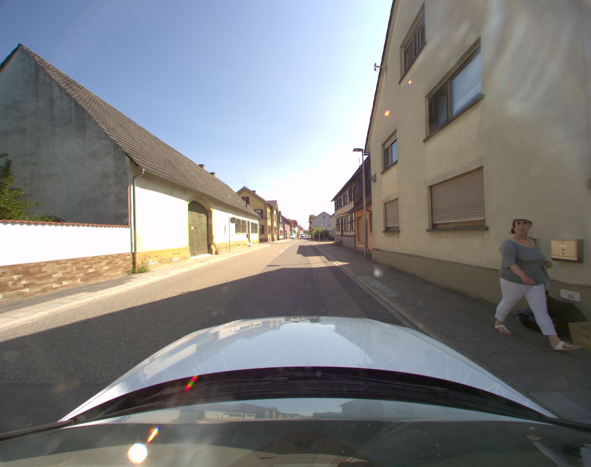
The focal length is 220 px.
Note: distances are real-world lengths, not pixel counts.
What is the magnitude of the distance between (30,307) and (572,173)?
10278mm

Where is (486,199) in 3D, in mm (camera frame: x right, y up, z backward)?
(3786, 649, -4484)

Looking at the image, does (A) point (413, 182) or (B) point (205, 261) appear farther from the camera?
(B) point (205, 261)

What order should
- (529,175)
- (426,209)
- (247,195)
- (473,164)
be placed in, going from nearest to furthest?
1. (529,175)
2. (473,164)
3. (426,209)
4. (247,195)

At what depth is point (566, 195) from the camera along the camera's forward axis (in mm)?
3146

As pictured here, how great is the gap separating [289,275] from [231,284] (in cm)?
220

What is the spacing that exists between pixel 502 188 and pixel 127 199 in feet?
39.0

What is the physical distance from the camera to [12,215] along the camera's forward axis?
6777mm

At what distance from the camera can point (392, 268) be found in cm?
907

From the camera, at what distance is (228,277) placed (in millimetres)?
8080

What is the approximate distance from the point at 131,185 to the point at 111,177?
2.67ft

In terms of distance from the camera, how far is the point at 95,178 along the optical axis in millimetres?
9091

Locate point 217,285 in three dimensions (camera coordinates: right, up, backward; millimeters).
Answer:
(-2501, -1608, -6738)

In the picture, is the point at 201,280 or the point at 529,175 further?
the point at 201,280

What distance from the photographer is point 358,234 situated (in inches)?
765

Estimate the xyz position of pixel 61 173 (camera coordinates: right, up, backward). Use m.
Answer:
(-9.88, 2.40, -9.17)

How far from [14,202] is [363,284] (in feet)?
36.7

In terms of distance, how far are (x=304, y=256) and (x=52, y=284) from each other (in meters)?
11.5

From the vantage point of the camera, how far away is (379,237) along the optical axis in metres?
10.7

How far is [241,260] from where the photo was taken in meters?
13.5

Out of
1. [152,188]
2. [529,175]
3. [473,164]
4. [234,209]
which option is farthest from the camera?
[234,209]

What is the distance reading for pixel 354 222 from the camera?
20544 mm

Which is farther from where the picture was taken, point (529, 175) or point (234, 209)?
point (234, 209)
